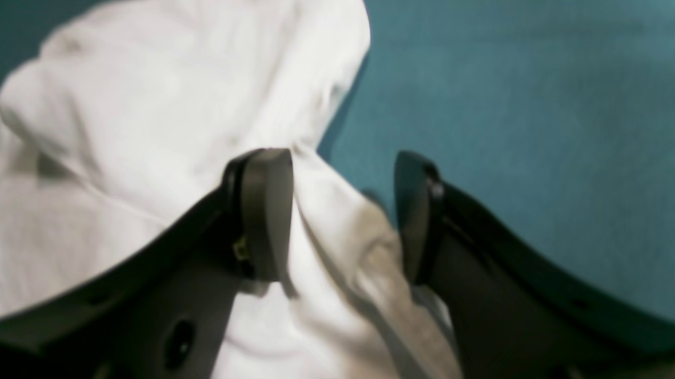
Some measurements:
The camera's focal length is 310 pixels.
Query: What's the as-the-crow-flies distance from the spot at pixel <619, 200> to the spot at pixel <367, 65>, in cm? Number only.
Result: 11.4
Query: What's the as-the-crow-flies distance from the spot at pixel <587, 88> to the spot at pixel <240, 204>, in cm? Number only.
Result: 14.4
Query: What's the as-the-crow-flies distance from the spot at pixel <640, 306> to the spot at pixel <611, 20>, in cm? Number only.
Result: 12.3
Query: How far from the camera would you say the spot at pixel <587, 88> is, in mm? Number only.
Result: 127
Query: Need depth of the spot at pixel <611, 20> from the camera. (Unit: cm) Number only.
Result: 13.6
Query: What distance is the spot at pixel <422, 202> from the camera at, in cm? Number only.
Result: 8.5
